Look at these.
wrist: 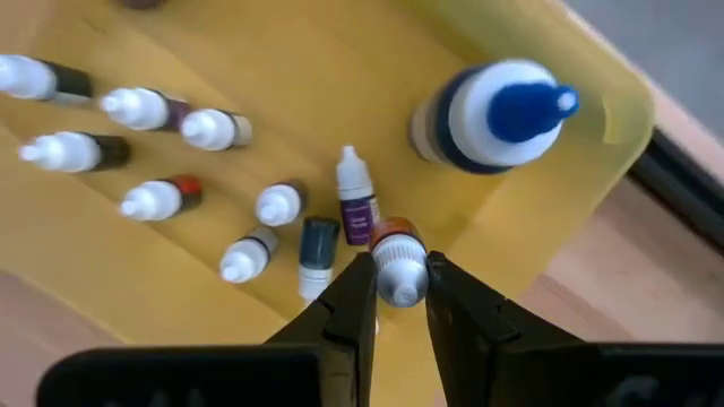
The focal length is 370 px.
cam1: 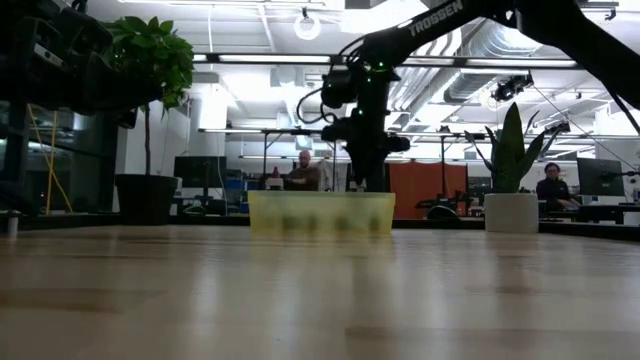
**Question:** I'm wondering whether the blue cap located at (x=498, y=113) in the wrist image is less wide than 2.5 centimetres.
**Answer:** Yes

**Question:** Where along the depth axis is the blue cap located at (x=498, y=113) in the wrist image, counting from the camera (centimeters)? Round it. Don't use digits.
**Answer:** Nine centimetres

